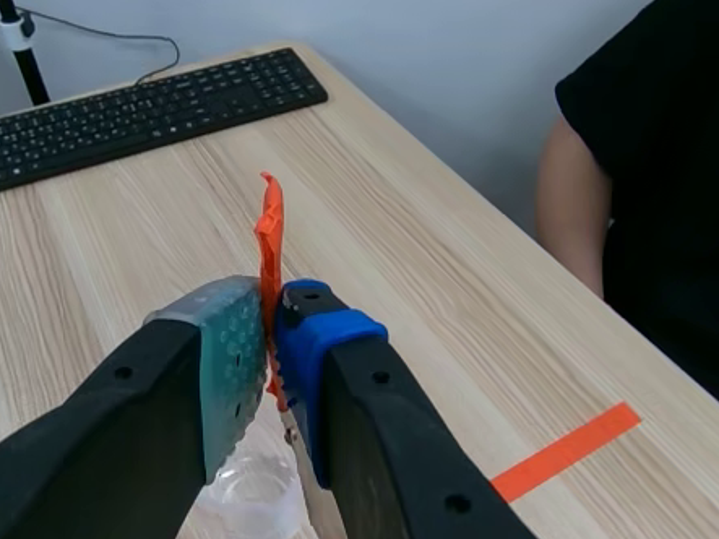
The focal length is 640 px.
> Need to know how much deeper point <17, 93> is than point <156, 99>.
By about 30 centimeters.
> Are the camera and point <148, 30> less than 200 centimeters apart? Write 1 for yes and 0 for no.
1
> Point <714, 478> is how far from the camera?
Approximately 46 centimeters.
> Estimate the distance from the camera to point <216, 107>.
Looks like 75 centimeters.
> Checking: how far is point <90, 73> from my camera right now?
Depth: 99 centimeters.
